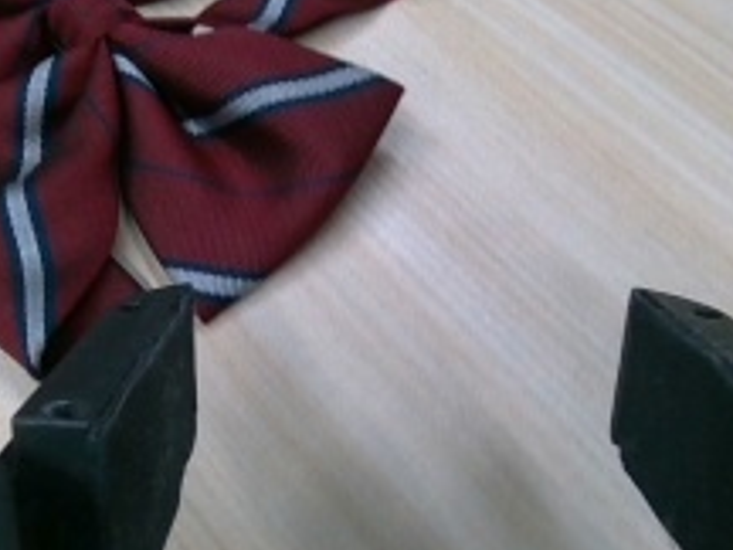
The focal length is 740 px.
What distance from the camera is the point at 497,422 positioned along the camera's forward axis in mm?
134

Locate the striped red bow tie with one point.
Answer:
[25,79]

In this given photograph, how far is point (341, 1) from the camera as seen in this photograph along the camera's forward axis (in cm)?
16.3

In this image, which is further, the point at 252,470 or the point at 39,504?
the point at 252,470

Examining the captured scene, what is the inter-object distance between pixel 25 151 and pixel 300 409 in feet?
0.237

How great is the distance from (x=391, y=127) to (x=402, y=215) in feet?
0.070

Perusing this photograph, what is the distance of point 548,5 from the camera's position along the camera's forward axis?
173 millimetres

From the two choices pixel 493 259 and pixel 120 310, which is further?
pixel 493 259

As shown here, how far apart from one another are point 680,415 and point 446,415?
54 mm

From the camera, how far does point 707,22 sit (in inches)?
6.77

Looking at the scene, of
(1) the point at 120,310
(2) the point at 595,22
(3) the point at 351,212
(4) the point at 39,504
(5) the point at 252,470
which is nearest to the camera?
(4) the point at 39,504

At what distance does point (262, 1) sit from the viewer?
6.14 inches

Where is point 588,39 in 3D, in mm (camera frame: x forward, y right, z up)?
(169, 50, 53)

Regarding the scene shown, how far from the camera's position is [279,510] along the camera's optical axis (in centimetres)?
12.6

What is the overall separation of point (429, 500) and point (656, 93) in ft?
0.332

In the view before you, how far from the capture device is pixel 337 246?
0.480ft

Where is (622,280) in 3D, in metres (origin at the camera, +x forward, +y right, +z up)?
(0.145, 0.050, -0.001)

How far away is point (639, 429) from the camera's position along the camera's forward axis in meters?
0.094
